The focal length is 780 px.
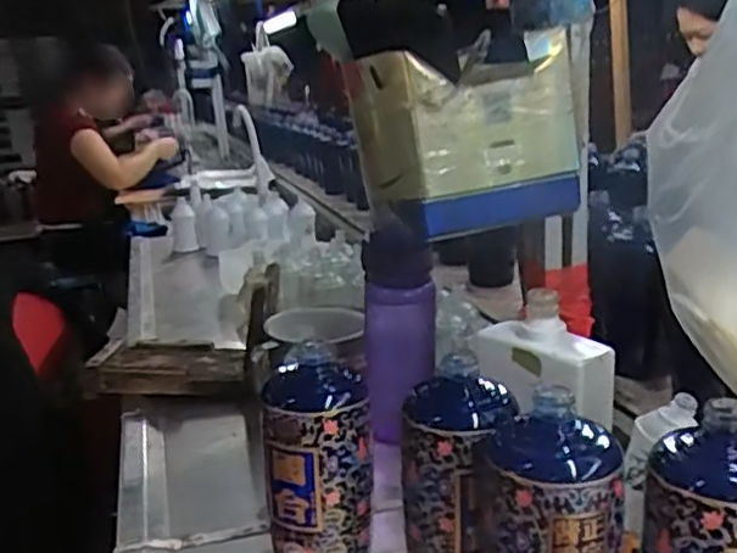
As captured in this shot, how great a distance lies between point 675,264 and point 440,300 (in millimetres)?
454

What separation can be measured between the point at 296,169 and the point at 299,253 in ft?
5.036

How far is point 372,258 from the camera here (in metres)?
0.807

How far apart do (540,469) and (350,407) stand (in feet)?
0.498

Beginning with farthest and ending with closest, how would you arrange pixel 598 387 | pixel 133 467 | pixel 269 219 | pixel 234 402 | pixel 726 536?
pixel 269 219
pixel 234 402
pixel 133 467
pixel 598 387
pixel 726 536

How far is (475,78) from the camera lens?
0.561 m

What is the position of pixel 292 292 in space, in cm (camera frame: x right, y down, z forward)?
(-11.6, 2.5, 120.4)

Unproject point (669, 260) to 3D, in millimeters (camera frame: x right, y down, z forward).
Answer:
(192, -10, 499)

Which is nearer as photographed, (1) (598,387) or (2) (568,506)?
(2) (568,506)

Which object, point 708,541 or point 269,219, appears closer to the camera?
point 708,541

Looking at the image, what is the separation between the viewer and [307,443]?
21.94 inches

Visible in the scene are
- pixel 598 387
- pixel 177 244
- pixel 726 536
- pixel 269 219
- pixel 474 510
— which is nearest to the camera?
pixel 726 536

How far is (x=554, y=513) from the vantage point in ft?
1.470

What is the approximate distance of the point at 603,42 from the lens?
1976 mm

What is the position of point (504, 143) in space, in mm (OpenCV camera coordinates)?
(102, -100, 586)

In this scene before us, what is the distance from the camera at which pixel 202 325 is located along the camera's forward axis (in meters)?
1.270

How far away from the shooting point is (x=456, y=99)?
1.851 feet

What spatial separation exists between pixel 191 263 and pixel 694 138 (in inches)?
51.58

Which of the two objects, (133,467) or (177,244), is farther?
(177,244)

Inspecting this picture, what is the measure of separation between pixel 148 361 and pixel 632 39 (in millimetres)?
1617

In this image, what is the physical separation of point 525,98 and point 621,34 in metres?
1.583

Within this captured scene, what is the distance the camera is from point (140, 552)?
650mm

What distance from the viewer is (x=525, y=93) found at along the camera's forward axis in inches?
23.01
